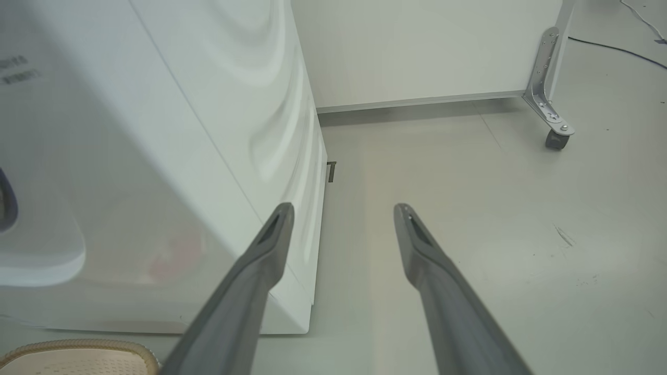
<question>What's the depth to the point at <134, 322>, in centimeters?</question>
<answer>The point at <134, 322> sits about 35 centimeters away.</answer>
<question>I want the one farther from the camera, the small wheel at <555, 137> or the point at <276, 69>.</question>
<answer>The small wheel at <555, 137> sits farther back.</answer>
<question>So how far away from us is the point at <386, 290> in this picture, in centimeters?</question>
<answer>About 42 centimeters from the camera.</answer>
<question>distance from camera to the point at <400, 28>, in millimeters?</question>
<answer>Roughly 566 millimeters.</answer>
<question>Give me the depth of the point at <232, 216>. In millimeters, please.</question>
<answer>The depth is 202 millimeters.</answer>
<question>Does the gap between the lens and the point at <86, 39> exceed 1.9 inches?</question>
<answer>yes</answer>
